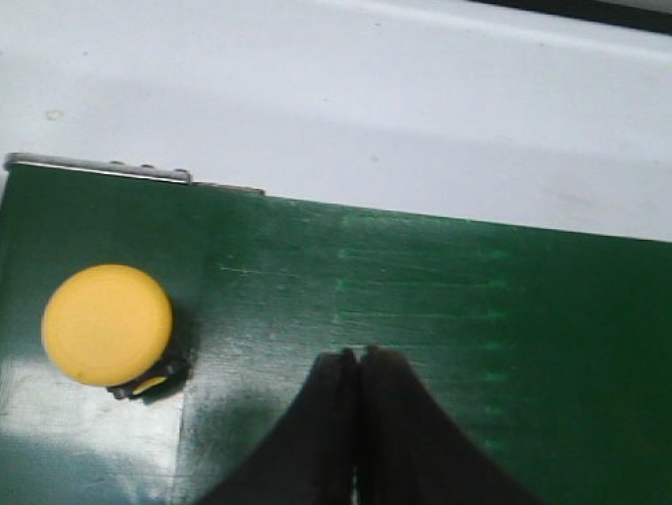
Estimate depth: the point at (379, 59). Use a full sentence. The camera's distance to the point at (379, 59) comes out to 0.401 meters.
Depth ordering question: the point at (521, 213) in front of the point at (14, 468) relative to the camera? no
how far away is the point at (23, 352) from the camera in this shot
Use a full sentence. The camera's distance to the point at (23, 352) comes out to 0.271 meters.
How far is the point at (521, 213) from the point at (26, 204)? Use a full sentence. The estimated distance from the point at (26, 204) to the point at (521, 213) is 0.263 meters.
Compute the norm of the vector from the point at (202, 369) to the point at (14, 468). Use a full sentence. The point at (14, 468) lies at a distance from the point at (202, 369) of about 0.079 meters.
